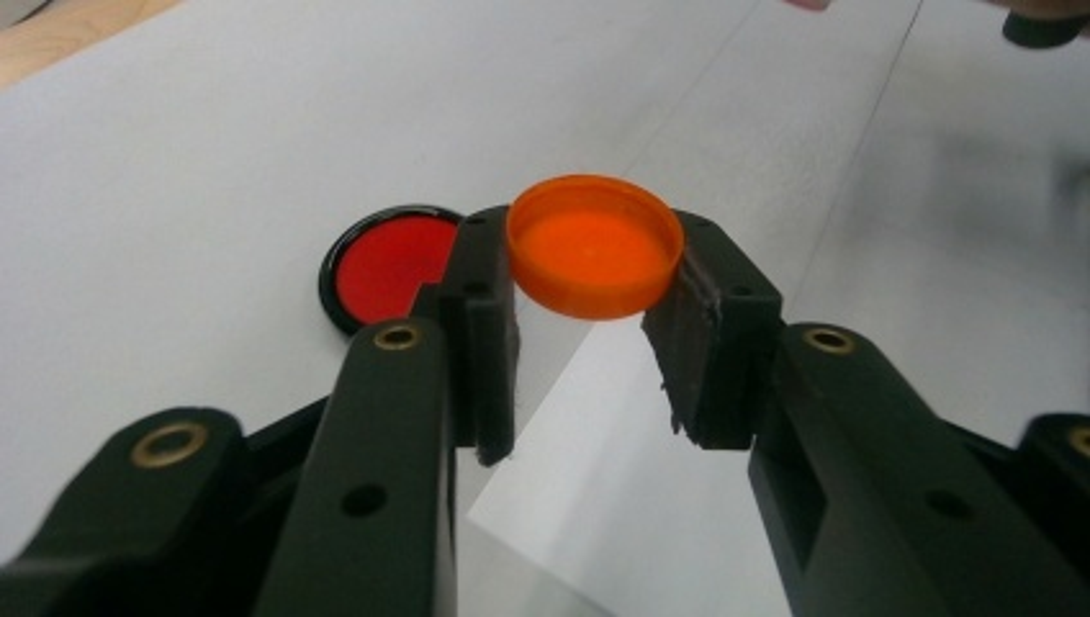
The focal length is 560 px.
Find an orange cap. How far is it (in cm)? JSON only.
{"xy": [592, 245], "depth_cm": 8.1}
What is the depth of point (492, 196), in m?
0.256
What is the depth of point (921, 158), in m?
0.286
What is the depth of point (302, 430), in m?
0.071
